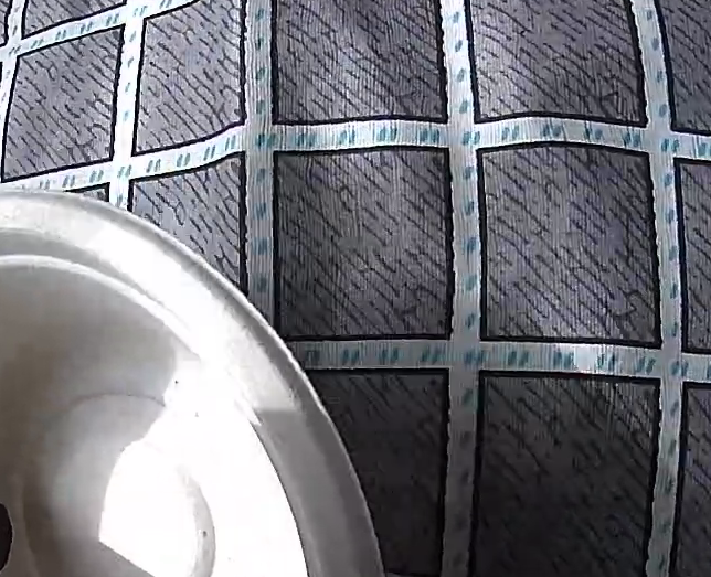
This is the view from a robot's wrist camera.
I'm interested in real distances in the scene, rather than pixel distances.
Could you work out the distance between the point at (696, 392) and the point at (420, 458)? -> 2 inches.
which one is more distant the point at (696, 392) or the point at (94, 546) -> The point at (94, 546).
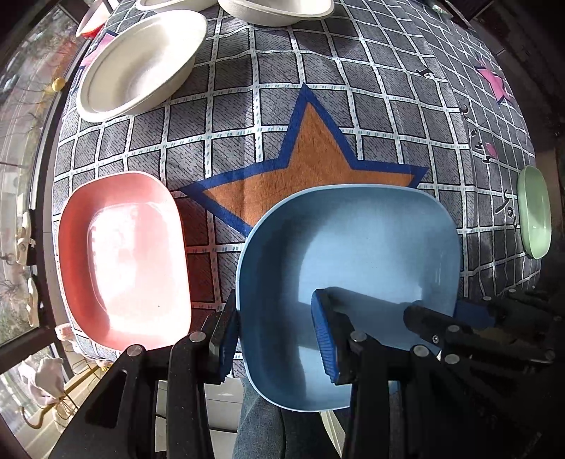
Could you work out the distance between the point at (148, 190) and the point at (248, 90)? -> 5 inches.
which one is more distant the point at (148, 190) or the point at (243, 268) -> The point at (148, 190).
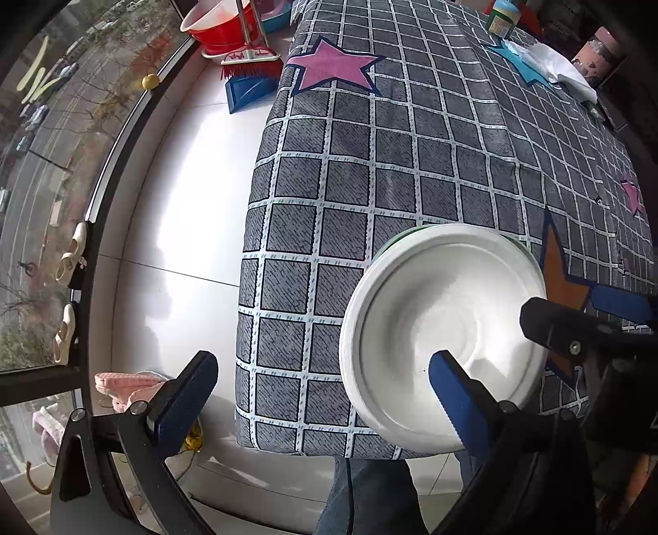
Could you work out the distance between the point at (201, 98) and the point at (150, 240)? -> 29 inches.
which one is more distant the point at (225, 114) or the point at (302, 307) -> The point at (225, 114).
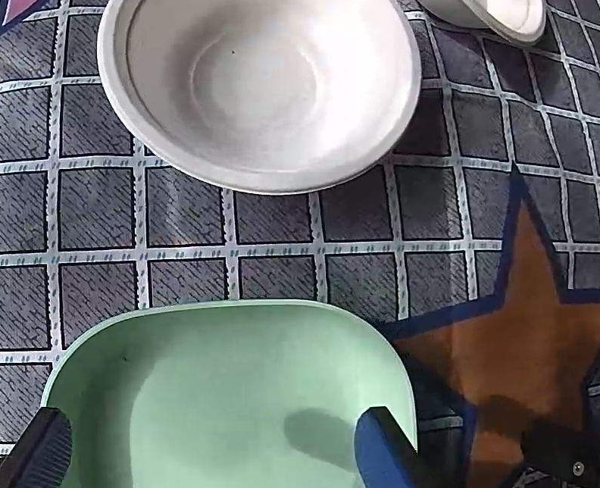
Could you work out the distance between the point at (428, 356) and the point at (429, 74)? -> 6 inches.
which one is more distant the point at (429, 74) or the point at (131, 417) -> The point at (429, 74).
